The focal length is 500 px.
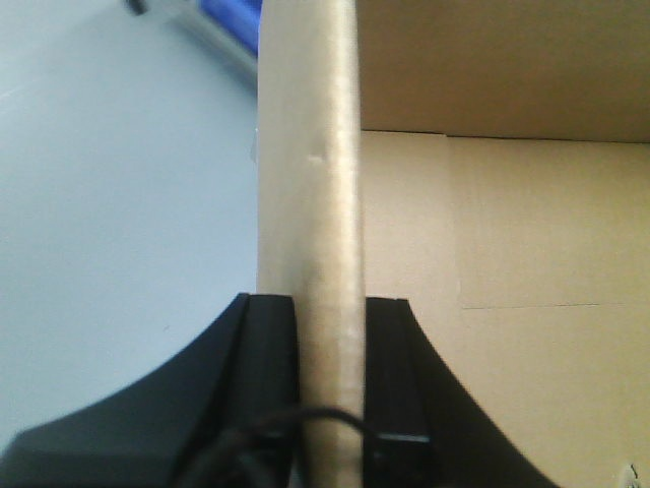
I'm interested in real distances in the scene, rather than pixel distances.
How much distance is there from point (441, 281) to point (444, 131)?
153mm

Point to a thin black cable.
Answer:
[305, 415]

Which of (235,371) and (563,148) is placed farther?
(563,148)

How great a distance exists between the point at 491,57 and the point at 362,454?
260mm

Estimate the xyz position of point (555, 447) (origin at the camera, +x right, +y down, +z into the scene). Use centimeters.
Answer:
(16.2, 15.1, 33.4)

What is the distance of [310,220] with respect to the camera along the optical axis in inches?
4.20

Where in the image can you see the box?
(509, 254)

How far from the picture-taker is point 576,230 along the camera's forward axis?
1.582 feet

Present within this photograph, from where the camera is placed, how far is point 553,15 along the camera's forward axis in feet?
0.853

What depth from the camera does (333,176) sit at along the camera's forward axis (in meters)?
0.105

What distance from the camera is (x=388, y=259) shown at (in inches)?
16.00

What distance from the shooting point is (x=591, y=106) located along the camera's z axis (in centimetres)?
38.5

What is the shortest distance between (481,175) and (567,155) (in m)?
0.124

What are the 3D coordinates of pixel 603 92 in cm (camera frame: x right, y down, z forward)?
(19.9, -8.9, 34.2)

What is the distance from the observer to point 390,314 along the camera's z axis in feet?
0.332

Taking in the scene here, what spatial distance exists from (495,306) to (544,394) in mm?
74

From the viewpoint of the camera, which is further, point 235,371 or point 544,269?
point 544,269

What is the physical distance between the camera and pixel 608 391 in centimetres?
37.4

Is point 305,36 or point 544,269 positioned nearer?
point 305,36
